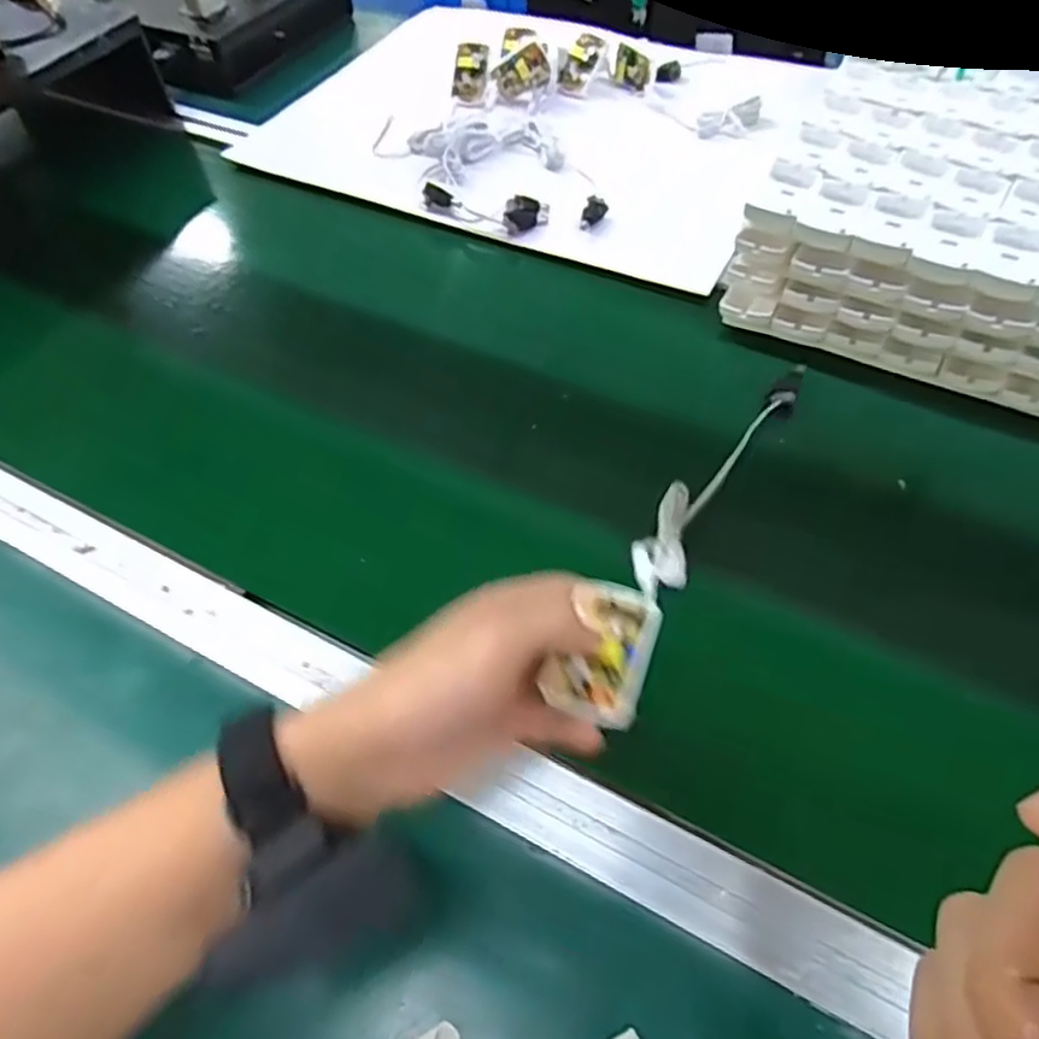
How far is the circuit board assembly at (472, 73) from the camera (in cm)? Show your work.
Opposite edges: (474, 42), (467, 103)
Actual size ≈ 6.5 cm
Apparent size = √((474 - 467)² + (103 - 42)²) = 61 px
Focal length ≈ 740 px
Depth = focal length × actual size / apparent size = 740 × 6.5 / 61 = 78.9 cm
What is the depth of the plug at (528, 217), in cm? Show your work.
Opposite edges: (502, 214), (549, 214)
Actual size ≈ 4.1 cm
Apparent size = 549 - 502 = 47 px
Depth = focal length × actual size / apparent size = 740 × 4.1 / 47 = 64.6 cm
